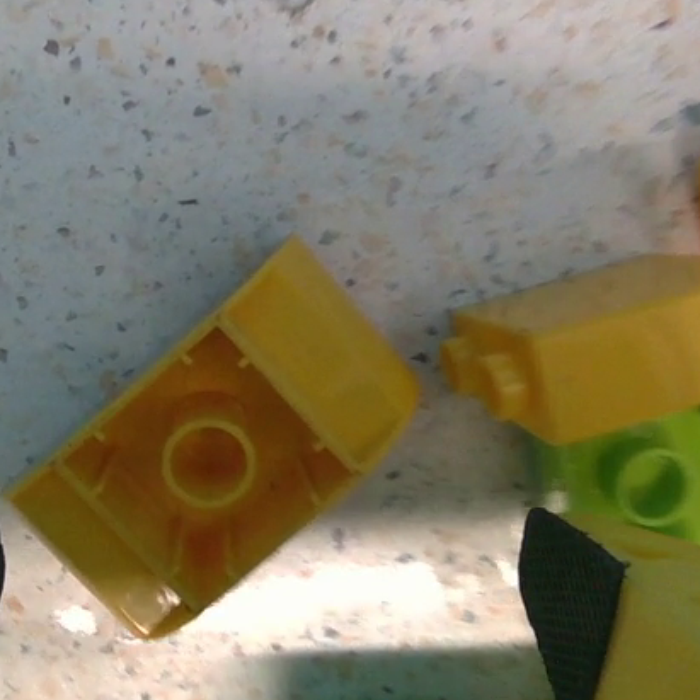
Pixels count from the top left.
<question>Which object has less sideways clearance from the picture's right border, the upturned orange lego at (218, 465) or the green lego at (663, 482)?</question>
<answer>the green lego</answer>
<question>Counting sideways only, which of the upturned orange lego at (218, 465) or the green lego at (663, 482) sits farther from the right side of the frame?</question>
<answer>the upturned orange lego</answer>
